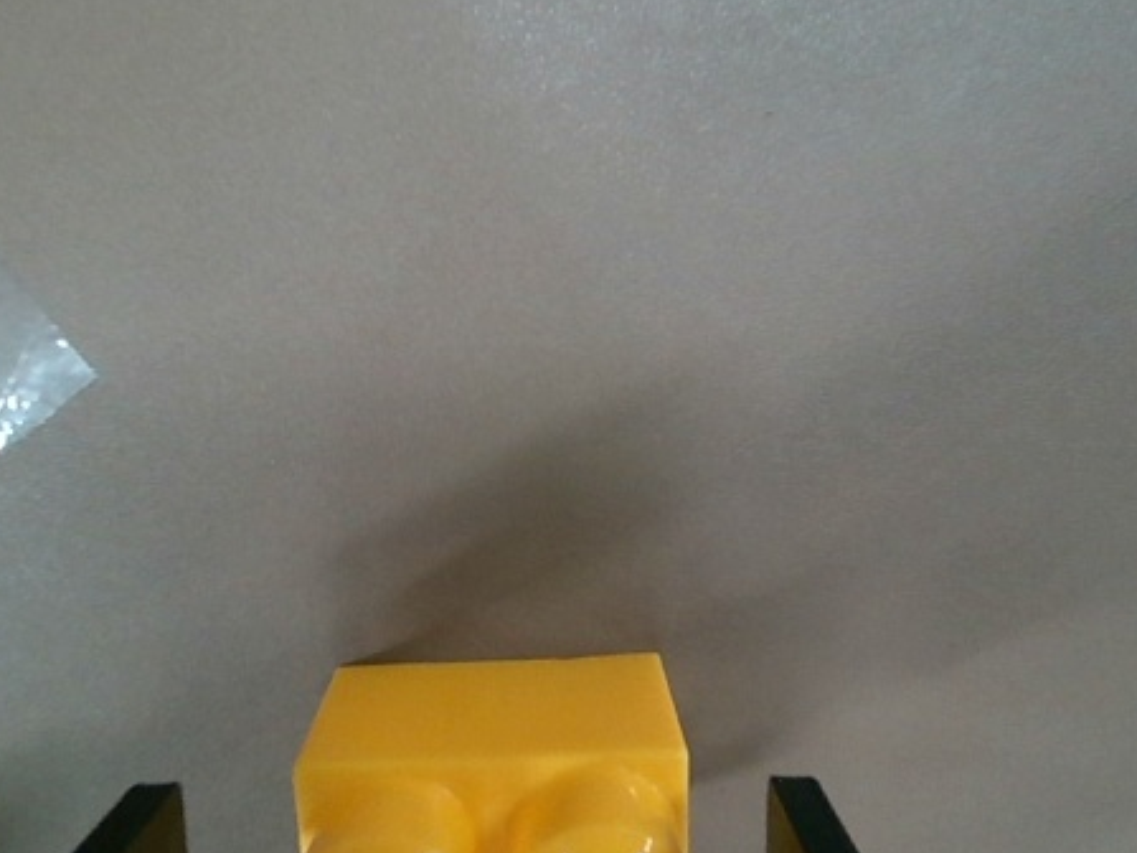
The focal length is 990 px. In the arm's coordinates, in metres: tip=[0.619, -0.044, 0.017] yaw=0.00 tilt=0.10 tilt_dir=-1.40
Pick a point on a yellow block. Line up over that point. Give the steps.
Yellow block: pixel (491, 826)
Going straight down, the gripper lands at: (481, 799)
Offset right in the image ≈ 0.002 m
Offset up in the image ≈ 0.001 m
Image right, in the arm's axes = (cos(yaw), sin(yaw)) = (cos(0.00), sin(0.00)) = (1.000, 0.000)
Image up, in the arm's axes = (-sin(yaw), cos(yaw)) = (0.000, 1.000)
Move = offset right × image right + offset up × image up = 0.002 × (1.000, 0.000) + 0.001 × (0.000, 1.000) = (0.002, 0.001) m
New position = tip + move = (0.619, -0.044) + (0.002, 0.001) = (0.621, -0.043) m
Length of the move = √(0.002² + 0.001²) = 0.002 m
Lined up before the move (within 0.02 m)? 0.002 < 0.02, so yes
